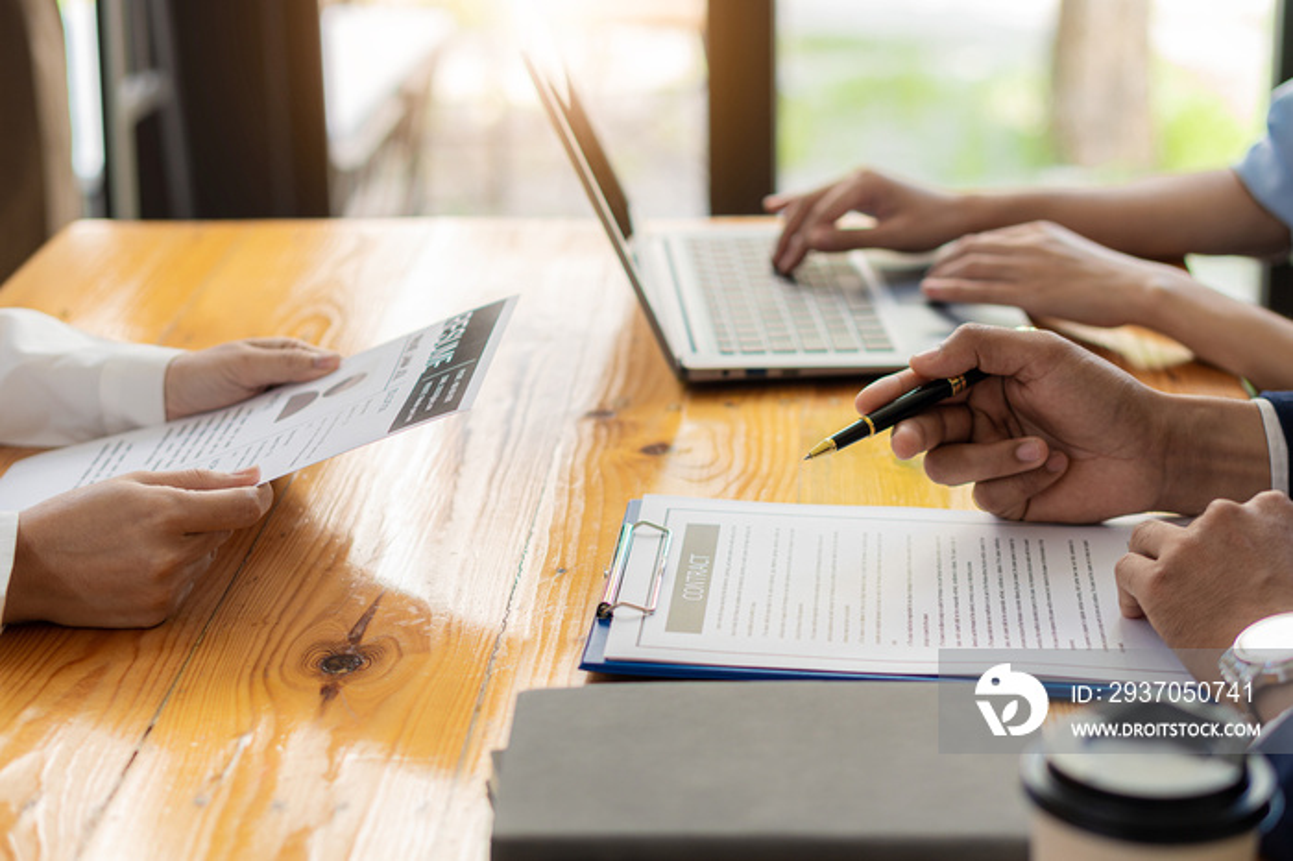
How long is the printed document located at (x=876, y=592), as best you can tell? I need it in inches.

10.0

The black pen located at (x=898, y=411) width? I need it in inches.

0.4

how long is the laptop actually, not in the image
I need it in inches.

14.6

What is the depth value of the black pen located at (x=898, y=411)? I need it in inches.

41.4

